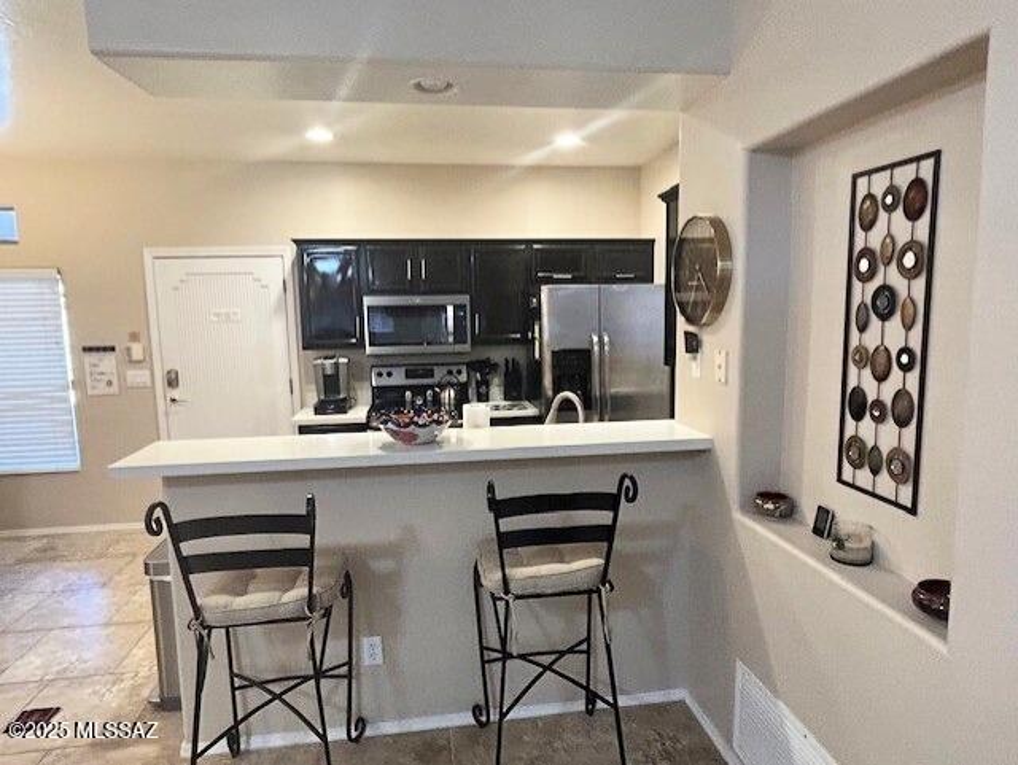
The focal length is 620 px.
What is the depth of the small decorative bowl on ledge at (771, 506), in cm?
199.3
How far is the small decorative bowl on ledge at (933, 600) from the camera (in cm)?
136.2
